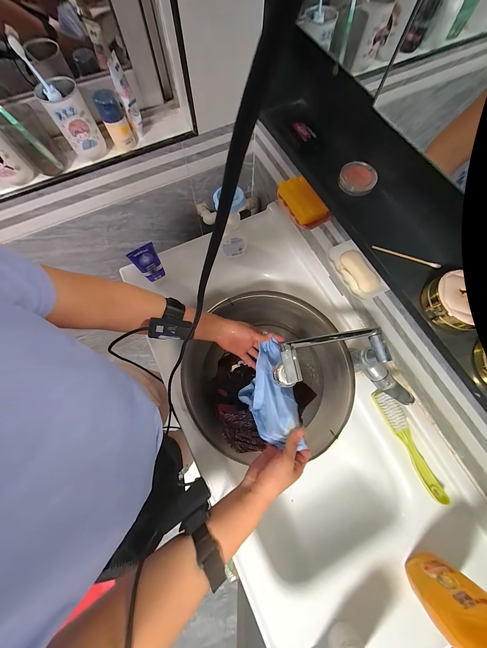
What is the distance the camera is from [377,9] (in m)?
0.563

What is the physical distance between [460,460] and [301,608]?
0.438 meters

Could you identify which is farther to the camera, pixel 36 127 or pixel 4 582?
pixel 36 127

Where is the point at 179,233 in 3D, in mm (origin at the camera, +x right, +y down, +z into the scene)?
(-240, -342, 852)

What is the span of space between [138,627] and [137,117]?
0.887 metres

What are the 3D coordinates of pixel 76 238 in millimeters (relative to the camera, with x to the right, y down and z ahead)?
(-498, -255, 671)

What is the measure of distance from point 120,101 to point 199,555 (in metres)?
0.846

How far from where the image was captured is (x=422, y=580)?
1.320ft

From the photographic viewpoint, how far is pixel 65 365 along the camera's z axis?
25.3cm

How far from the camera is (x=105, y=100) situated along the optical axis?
0.479 m

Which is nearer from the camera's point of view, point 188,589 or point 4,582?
point 4,582

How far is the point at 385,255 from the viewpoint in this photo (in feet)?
1.038

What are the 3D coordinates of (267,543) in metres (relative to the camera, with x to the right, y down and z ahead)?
(0.057, 0.515, 0.528)

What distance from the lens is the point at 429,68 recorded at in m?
0.813

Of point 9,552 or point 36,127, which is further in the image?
point 36,127

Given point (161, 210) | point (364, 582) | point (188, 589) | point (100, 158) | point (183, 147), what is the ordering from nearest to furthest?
point (188, 589) < point (364, 582) < point (100, 158) < point (183, 147) < point (161, 210)

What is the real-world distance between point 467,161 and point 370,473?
2.384 feet

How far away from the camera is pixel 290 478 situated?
355 millimetres

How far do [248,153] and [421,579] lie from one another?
108.8cm

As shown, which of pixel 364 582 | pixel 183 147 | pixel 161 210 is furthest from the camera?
pixel 161 210

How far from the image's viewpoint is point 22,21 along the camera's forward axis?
2.288ft

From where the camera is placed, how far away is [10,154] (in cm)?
46.7

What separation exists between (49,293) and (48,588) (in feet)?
0.842
